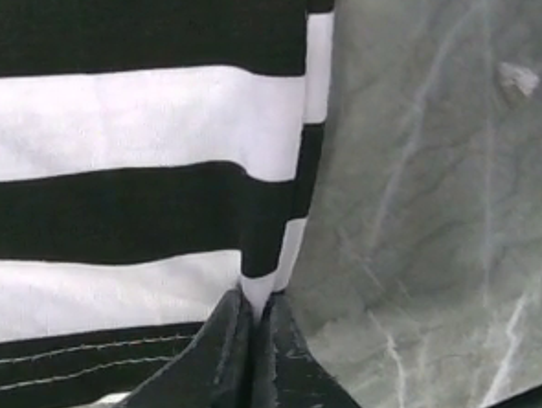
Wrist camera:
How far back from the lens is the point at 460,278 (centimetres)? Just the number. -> 15.1
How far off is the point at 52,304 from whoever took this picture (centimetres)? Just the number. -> 15.0
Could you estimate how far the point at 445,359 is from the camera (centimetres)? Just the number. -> 16.1
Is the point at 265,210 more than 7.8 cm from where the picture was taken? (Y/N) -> Y
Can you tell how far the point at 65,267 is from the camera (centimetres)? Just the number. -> 14.6
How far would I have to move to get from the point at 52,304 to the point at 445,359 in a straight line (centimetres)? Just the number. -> 8.7
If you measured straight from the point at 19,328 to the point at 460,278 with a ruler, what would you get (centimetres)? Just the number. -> 9.4
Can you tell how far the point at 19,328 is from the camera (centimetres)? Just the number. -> 15.2
